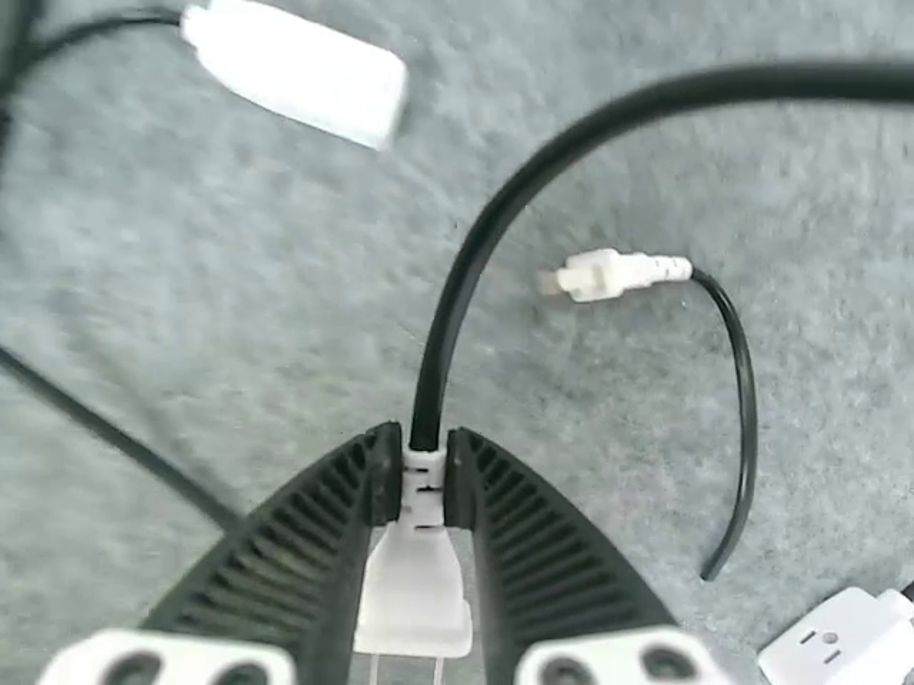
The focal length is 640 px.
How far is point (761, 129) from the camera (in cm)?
22.2
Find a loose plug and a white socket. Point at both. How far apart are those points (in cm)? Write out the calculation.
Loose plug: at (613, 273), depth ≈ 20.7 cm
White socket: at (303, 67), depth ≈ 16.6 cm
Gap across the image ≈ 10.1 cm
Depth gap = 20.7 − 16.6 = 4.1 cm
Distance = √(gap across the image² + depth gap²) = √(10.1² + 4.1²) = 10.9 cm
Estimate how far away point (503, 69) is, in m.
0.202
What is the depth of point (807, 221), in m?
0.230
